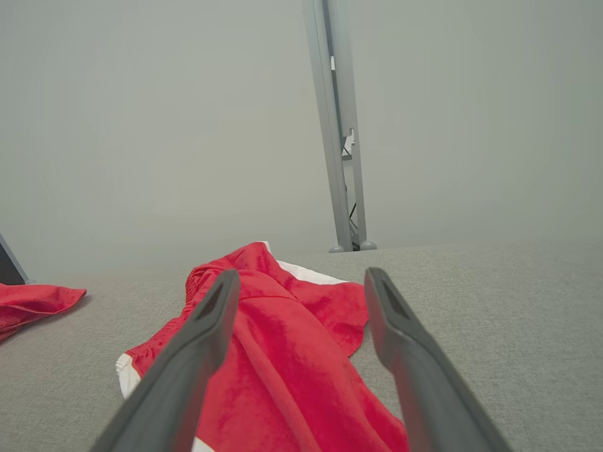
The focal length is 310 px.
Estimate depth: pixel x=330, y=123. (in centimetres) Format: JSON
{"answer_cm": 63.9}
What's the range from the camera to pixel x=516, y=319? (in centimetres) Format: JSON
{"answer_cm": 26.6}
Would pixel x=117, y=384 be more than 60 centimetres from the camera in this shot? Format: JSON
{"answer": false}
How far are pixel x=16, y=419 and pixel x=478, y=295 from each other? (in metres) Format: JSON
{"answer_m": 0.430}
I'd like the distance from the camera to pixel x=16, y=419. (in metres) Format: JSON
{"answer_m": 0.247}
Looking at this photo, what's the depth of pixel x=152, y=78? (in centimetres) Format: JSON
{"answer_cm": 64.5}
